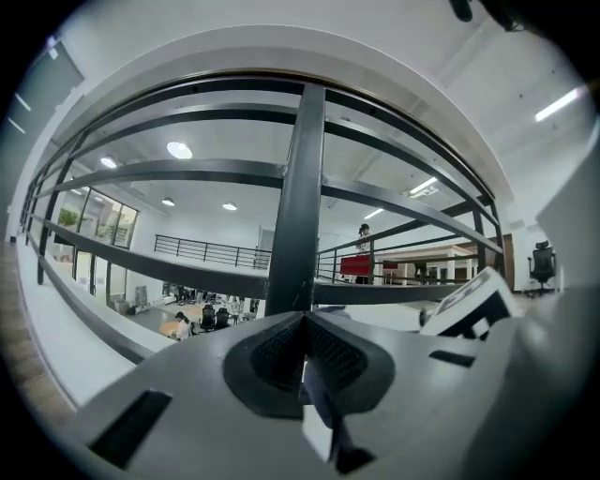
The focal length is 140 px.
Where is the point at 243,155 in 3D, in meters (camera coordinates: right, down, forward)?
(-1.903, -2.752, 3.913)

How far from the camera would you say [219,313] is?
16.046 feet

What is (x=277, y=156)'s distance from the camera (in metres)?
3.994

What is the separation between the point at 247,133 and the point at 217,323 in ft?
21.654

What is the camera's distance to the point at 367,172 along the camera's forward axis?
12.928 feet

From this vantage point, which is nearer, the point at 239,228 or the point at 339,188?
the point at 339,188

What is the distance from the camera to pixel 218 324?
4.625m

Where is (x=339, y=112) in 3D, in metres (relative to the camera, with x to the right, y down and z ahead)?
(0.784, -2.765, 2.348)

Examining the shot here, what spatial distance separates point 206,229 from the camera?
19.887 ft

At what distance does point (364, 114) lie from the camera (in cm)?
227.8

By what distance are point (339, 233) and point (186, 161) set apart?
699.9cm

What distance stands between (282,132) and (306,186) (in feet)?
13.088

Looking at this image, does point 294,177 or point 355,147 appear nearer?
point 294,177

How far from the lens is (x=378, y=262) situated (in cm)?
185.5

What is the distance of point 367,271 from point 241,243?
5724 millimetres

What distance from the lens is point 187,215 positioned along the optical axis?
231.86 inches

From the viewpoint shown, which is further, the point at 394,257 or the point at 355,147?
the point at 355,147
